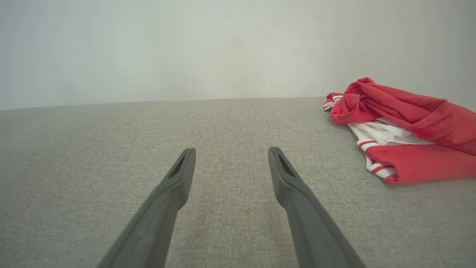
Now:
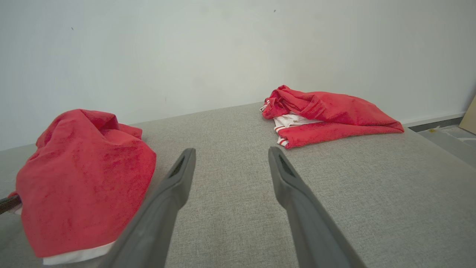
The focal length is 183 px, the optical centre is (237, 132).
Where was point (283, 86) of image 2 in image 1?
[366, 79]
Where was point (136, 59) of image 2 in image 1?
[165, 23]
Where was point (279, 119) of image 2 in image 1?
[362, 128]
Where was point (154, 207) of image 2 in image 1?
on the gripper
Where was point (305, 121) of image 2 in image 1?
[410, 139]
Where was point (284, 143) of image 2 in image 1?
[383, 172]
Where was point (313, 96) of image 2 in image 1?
[440, 104]
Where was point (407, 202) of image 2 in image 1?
out of view
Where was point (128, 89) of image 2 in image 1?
[151, 59]
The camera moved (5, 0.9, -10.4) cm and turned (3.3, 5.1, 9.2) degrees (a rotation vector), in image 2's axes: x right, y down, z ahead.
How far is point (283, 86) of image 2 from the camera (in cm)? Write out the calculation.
Match in image 1: (366, 79)
Lens distortion: small
Without the rotation = (366, 79) rotated by (-3.3, -5.1, -9.2) degrees = (333, 76)
Parallax in x = 333 − 283 = 50 px
Pixels from centre = 333 − 237 = 96 px
Depth = (focal length × move right − pixels from centre × move ahead) / parallax = (183 × 5 − 96 × (-10.4)) / 50 = (915 − (-998.4)) / 50 = 1913.4 / 50 = 38.3 cm
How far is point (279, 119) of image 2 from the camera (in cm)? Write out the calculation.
Match in image 1: (362, 128)
Lens distortion: small
Without the rotation = (362, 128) rotated by (-3.3, -5.1, -9.2) degrees = (338, 121)
Parallax in x = 338 − 279 = 59 px
Pixels from centre = 338 − 237 = 101 px
Depth = (focal length × move right − pixels from centre × move ahead) / parallax = (183 × 5 − 101 × (-10.4)) / 59 = (915 − (-1050.4)) / 59 = 1965.4 / 59 = 33.3 cm
